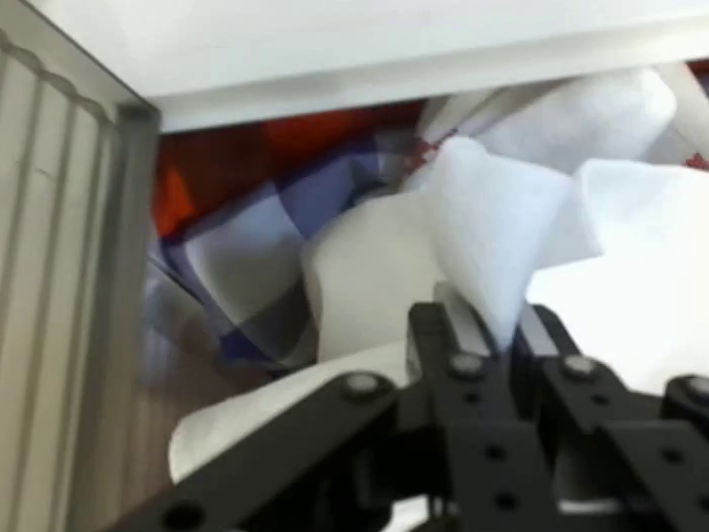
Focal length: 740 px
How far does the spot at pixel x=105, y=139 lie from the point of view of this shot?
21.3 centimeters
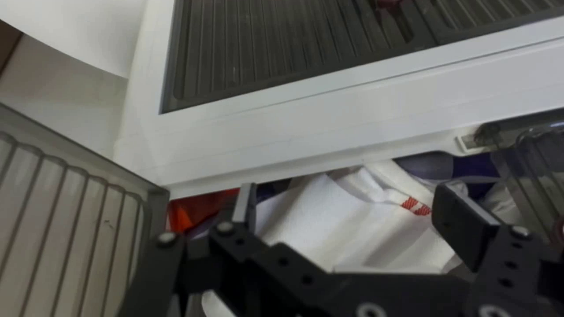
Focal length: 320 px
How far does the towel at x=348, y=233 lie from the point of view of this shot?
24.5 centimeters
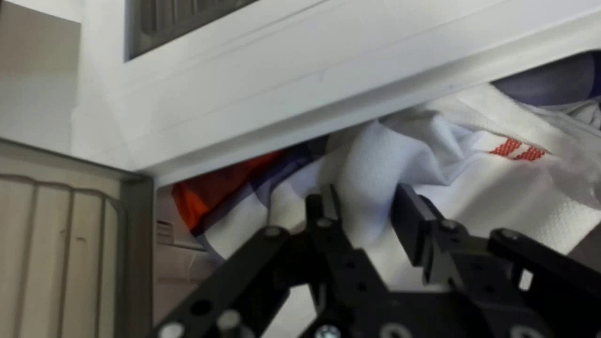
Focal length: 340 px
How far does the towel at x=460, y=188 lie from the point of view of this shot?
17.6 centimeters
